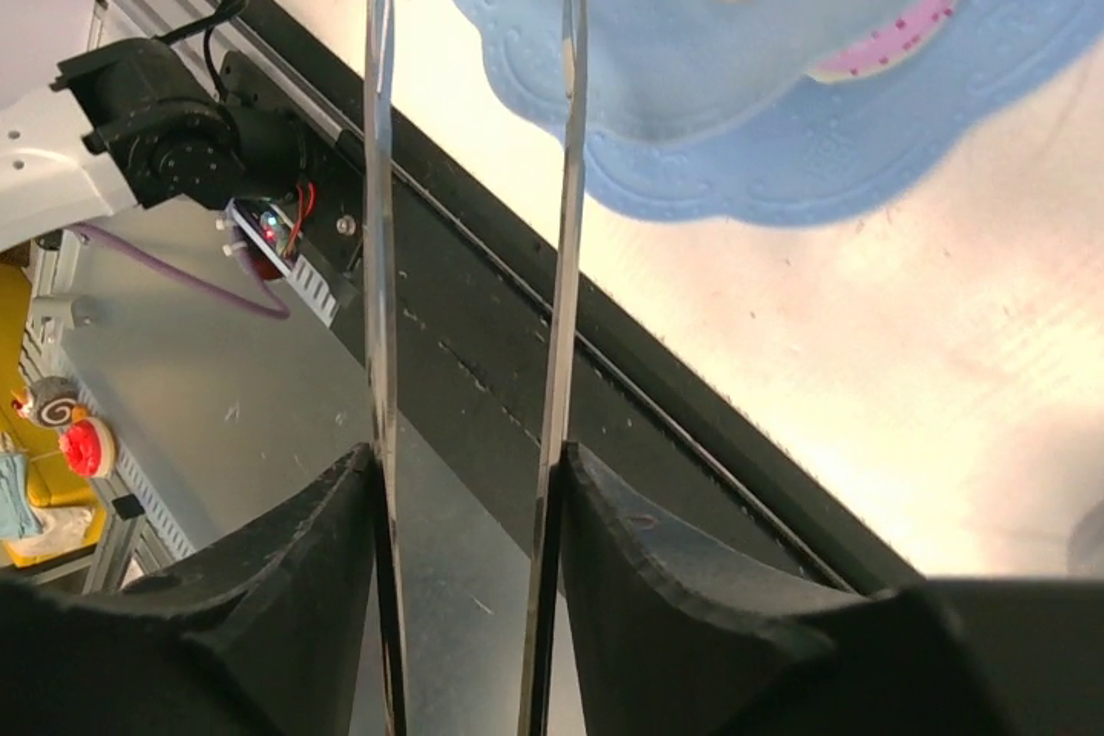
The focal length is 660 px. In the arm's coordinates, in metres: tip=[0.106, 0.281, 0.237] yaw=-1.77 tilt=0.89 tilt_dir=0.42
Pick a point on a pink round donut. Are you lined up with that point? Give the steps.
Pink round donut: at (899, 39)
Spot straight below the gripper: (736, 339)
Error right in the image: about 0.059 m
Error up in the image: about 0.121 m
Image right, in the arm's axes = (cos(yaw), sin(yaw)) = (cos(-1.77), sin(-1.77)) = (-0.198, -0.980)
Image up, in the arm's axes = (-sin(yaw), cos(yaw)) = (0.980, -0.198)
Move = error right * image right + error up * image up = 0.059 * (-0.198, -0.980) + 0.121 * (0.980, -0.198) = (0.107, -0.082) m
Target = tip + move = (0.106, 0.281) + (0.107, -0.082) = (0.213, 0.199) m
Distance to move = sqrt(0.107^2 + (-0.082)^2) = 0.135 m
Lined up (within 0.02 m)? 0.135 >= 0.02, so no
